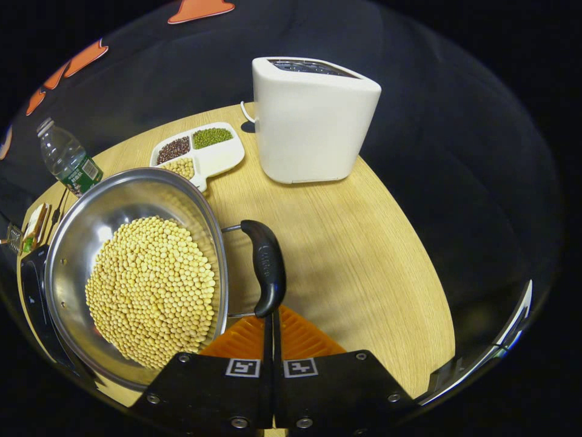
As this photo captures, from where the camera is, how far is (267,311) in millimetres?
108

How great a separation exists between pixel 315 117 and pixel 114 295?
0.315m

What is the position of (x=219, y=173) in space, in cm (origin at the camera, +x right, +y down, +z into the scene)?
(-9.5, -7.0, 24.2)

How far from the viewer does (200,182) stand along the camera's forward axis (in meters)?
0.228

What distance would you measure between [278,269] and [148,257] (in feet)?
0.566

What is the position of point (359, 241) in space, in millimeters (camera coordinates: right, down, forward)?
(77, 29, 207)

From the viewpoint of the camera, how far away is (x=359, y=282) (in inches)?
7.09

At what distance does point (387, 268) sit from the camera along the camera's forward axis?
0.621 feet

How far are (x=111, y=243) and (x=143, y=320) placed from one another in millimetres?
132

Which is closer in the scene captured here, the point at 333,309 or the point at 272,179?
the point at 333,309

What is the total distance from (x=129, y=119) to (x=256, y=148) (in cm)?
42.1

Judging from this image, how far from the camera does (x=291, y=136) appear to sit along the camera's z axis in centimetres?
17.7

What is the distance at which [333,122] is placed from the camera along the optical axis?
0.165 meters

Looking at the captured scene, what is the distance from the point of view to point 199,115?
15.27 inches

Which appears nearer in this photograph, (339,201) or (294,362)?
(294,362)

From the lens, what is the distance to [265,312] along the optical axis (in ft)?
0.355

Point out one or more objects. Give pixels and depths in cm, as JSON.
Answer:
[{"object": "toaster", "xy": [311, 121], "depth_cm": 16.2}, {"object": "pot", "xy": [123, 206], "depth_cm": 18.4}]

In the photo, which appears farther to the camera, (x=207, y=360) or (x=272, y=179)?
(x=272, y=179)
